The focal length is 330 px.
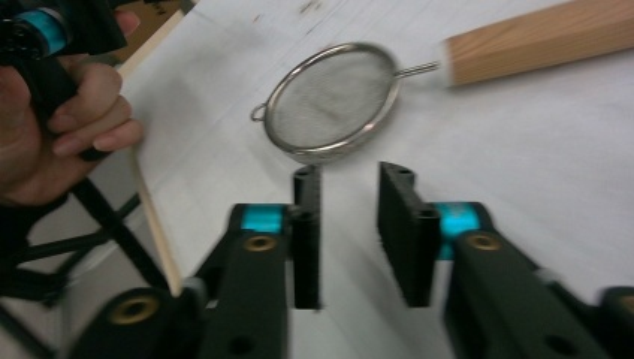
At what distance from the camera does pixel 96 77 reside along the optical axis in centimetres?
20.2

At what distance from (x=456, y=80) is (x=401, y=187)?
2.92 inches

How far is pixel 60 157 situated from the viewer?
0.715 ft

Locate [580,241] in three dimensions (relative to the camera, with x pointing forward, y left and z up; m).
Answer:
(0.095, -0.078, -0.018)

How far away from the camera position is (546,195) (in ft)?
0.345

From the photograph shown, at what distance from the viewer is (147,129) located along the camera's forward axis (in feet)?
0.835

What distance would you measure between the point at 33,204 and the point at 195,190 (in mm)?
126

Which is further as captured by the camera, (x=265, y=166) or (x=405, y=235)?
(x=265, y=166)

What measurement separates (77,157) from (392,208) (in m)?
0.235

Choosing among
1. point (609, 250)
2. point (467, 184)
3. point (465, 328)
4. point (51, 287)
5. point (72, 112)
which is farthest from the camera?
point (51, 287)

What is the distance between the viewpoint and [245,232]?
0.259ft

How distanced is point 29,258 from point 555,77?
1.578 m

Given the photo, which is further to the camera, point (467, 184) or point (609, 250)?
point (467, 184)

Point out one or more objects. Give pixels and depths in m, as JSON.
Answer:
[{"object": "strainer", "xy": [334, 96], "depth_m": 0.171}]

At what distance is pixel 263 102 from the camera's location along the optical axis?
20.3 cm

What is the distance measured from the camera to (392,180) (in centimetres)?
8.7

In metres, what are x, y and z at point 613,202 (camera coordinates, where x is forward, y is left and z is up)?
(0.096, -0.089, -0.007)

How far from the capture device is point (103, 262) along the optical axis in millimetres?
1242
